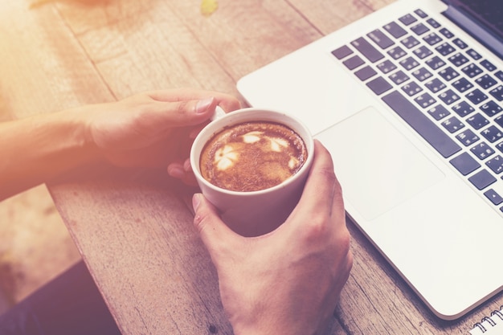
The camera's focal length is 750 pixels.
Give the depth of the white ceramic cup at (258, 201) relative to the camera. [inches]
19.5
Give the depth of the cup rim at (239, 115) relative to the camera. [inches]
21.5
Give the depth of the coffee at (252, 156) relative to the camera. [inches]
21.4
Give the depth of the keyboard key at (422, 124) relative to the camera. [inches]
23.6
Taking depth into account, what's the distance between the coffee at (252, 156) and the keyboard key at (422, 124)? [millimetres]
148
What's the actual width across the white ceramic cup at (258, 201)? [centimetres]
8.6
